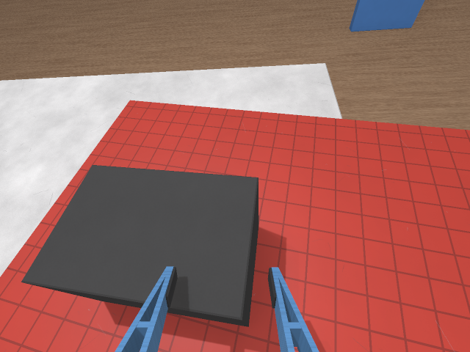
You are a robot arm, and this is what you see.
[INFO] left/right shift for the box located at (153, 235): left by 0.04 meters
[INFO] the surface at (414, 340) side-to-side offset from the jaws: right by 0.12 meters
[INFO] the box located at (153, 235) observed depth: 0.13 meters
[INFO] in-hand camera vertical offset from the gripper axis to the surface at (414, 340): down by 0.08 meters
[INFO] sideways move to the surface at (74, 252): left by 0.08 meters
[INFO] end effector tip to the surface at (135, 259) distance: 0.05 meters
